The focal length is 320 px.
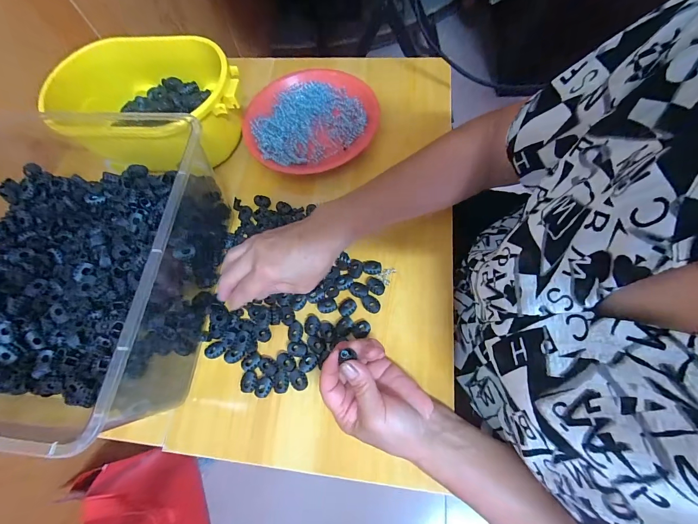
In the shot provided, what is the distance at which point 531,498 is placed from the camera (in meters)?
0.269

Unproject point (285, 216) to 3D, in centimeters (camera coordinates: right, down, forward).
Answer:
(-8.4, -5.9, 41.8)

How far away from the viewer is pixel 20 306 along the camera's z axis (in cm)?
34.7

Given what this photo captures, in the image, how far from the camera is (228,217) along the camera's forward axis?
1.427 feet

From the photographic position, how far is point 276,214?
16.67 inches

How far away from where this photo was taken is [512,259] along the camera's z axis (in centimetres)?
25.3

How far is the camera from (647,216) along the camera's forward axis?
16.8 centimetres

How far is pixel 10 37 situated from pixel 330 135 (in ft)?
1.547

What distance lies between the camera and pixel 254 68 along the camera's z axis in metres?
0.543

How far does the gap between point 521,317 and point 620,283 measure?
0.235ft

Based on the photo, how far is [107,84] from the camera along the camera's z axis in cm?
46.8

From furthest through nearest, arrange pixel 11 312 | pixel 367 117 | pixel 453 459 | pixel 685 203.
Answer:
pixel 367 117 → pixel 11 312 → pixel 453 459 → pixel 685 203

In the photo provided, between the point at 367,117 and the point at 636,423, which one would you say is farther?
the point at 367,117

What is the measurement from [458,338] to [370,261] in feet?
0.449

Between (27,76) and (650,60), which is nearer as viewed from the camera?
(650,60)

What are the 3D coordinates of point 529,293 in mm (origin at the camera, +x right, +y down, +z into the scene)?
(133, 23, 235)

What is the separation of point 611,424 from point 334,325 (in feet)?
0.824

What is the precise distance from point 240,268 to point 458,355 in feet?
0.852

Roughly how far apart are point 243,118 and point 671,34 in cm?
44.2

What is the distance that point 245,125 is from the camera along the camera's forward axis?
462mm

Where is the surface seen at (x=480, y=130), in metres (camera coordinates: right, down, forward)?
(0.131, -0.131, 0.319)

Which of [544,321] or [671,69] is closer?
[671,69]

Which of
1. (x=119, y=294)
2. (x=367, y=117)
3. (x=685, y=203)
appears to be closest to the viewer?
(x=685, y=203)
